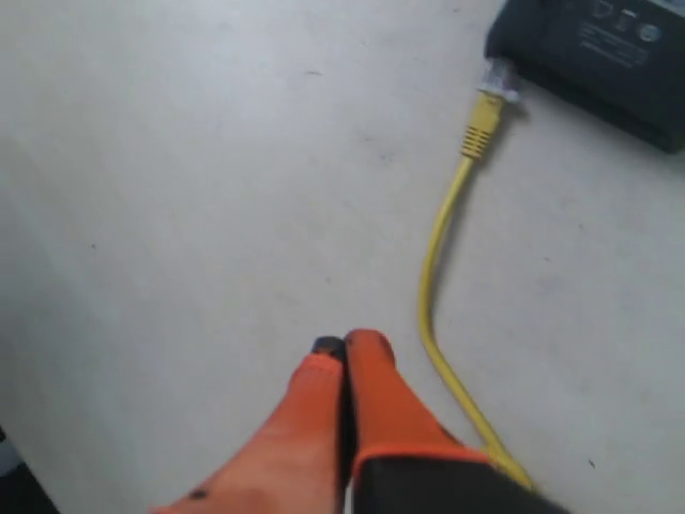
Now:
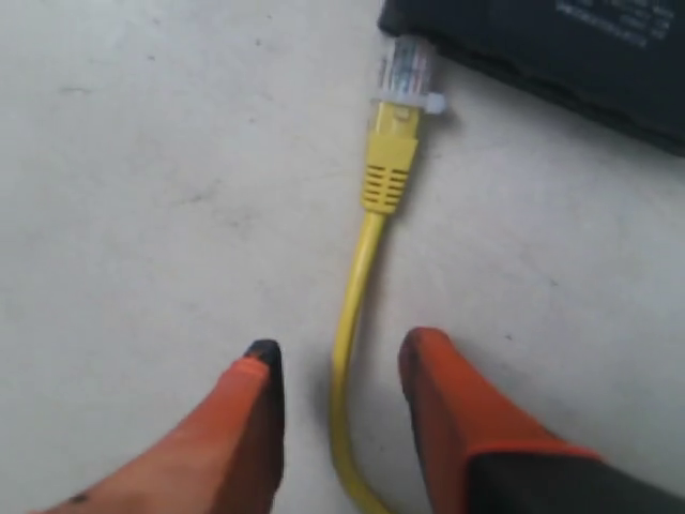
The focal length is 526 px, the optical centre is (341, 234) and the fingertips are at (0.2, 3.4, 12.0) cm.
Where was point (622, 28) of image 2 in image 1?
[618, 57]
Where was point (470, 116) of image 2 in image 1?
[535, 113]
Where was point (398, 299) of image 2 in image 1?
[475, 219]
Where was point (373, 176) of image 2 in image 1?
[469, 133]
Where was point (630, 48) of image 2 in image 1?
[624, 68]
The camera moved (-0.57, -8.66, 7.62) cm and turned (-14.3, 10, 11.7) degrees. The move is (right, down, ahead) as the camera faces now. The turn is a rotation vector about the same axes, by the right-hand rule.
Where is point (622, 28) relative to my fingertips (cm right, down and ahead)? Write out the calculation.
Same point in image 1: (618, 57)
Lens distortion: small
Corrected for the turn = (618, 57) rotated by (14.3, -10, -11.7) degrees = (482, -135)
Parallax in y = -135 - 28 = -163 px
Pixels from centre = -135 - 234 = -369 px
Depth = (focal length * move down - pixels from centre * move ahead) / parallax = (526 * (-8.66) - (-369) * 7.62) / (-163) = (-4555.16 - (-2811.78)) / (-163) = -1743.38 / (-163) = 10.7 cm
Right of the camera = (x - centre x) * depth / focal length = (622 - 341) * 10.7 / 526 = 5.7 cm
Down from the camera = (y - centre y) * depth / focal length = (28 - 234) * 10.7 / 526 = -4.2 cm
Offset = (right, down, depth) - fingertips = (5.7, -4.2, 10.7) - (0.2, 3.4, 12.0) = (5.5, -7.6, -1.3) cm
Would the fingertips close on that exact spot? no
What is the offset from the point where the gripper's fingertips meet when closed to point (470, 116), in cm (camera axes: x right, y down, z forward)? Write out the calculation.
Same point in image 1: (535, 113)
Lens distortion: small
Corrected for the turn = (535, 113) rotated by (14.3, -10, -11.7) degrees = (407, -58)
Parallax in y = -58 - 116 = -174 px
Pixels from centre = -58 - 234 = -292 px
Depth = (focal length * move down - pixels from centre * move ahead) / parallax = (526 * (-8.66) - (-292) * 7.62) / (-174) = (-4555.16 - (-2225.04)) / (-174) = -2330.12 / (-174) = 13.4 cm
Right of the camera = (x - centre x) * depth / focal length = (470 - 341) * 13.4 / 526 = 3.3 cm
Down from the camera = (y - centre y) * depth / focal length = (116 - 234) * 13.4 / 526 = -3.0 cm
Offset = (right, down, depth) - fingertips = (3.3, -3.0, 13.4) - (0.2, 3.4, 12.0) = (3.1, -6.4, 1.4) cm
Would the fingertips close on that exact spot? no
